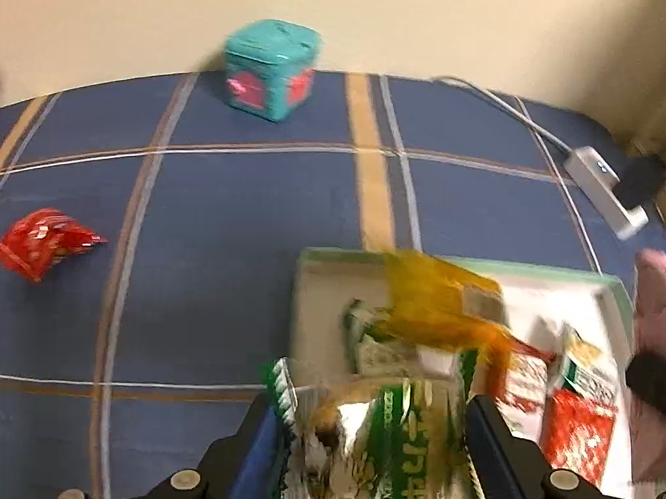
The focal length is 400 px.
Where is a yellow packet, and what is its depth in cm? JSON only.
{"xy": [438, 296], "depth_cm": 22.7}
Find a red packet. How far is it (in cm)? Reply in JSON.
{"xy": [42, 242], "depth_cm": 22.1}
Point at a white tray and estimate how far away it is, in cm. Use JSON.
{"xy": [320, 277], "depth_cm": 28.9}
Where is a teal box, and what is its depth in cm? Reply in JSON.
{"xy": [271, 71], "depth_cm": 31.4}
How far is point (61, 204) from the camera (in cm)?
27.8
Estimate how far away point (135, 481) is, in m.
0.201
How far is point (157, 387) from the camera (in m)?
0.233
